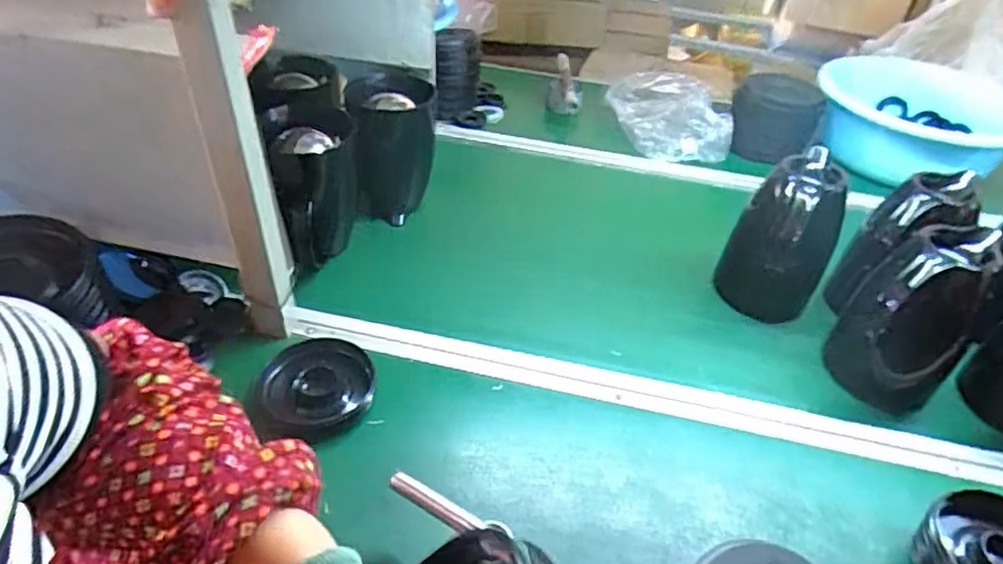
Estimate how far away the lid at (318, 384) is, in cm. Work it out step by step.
Endpoints: (248, 392), (374, 392)
Actual size ≈ 13.9 cm
Apparent size = 374 - 248 = 126 px
Focal length ≈ 610 px
Distance from the camera = focal length × actual size / apparent size = 610 × 13.9 / 126 = 67.3 cm
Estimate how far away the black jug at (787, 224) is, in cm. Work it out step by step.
Endpoints: (828, 150), (745, 316)
Actual size ≈ 24.6 cm
Apparent size = √((828 - 745)² + (316 - 150)²) = 186 px
Distance from the camera = focal length × actual size / apparent size = 610 × 24.6 / 186 = 80.7 cm
